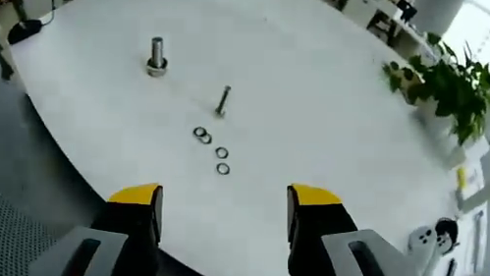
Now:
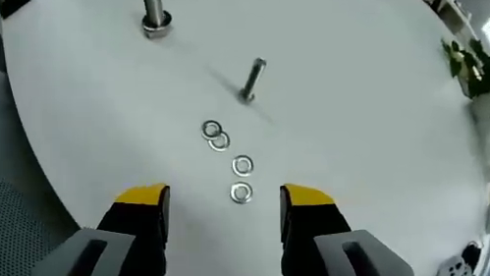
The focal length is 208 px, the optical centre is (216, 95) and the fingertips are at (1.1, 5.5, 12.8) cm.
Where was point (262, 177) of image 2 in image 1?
[238, 163]
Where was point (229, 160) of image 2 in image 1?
[212, 150]
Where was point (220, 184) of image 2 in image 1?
[208, 164]
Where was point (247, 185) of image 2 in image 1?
[226, 164]
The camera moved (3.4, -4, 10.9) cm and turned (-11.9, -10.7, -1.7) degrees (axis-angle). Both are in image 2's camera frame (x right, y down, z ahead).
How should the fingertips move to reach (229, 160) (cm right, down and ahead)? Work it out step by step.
In image 1: (212, 150)
Lens distortion: small
Corrected for the turn = (212, 150) rotated by (11.9, 10.7, 1.7) degrees = (250, 106)
Disparity in y = 106 - 160 = -54 px
Pixels from centre = 106 - 95 = 11 px
Depth = (focal length * move down - pixels from centre * move ahead) / disparity = (208 * (-4) - 11 * 10.9) / (-54) = (-832 - 119.9) / (-54) = -951.9 / (-54) = 17.6 cm
Right of the camera ~ 1.1 cm
Down from the camera ~ 5.7 cm
From the fingertips = (right, down, depth) - fingertips = (1.1, 5.7, 17.6) - (1.1, 5.5, 12.8) = (0.0, 0.2, 4.8) cm
If I closed now, would that point be between the fingertips? no
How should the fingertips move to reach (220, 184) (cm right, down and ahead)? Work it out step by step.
In image 1: (208, 164)
Lens distortion: small
Corrected for the turn = (208, 164) rotated by (11.9, 10.7, 1.7) degrees = (245, 119)
Disparity in y = 119 - 184 = -65 px
Pixels from centre = 119 - 95 = 24 px
Depth = (focal length * move down - pixels from centre * move ahead) / disparity = (208 * (-4) - 24 * 10.9) / (-65) = (-832 - 261.6) / (-65) = -1093.6 / (-65) = 16.8 cm
Right of the camera ~ 0.3 cm
Down from the camera ~ 7.6 cm
From the fingertips = (right, down, depth) - fingertips = (0.3, 7.6, 16.8) - (1.1, 5.5, 12.8) = (-0.8, 2.1, 4.0) cm
If I closed now, would that point be between the fingertips? no
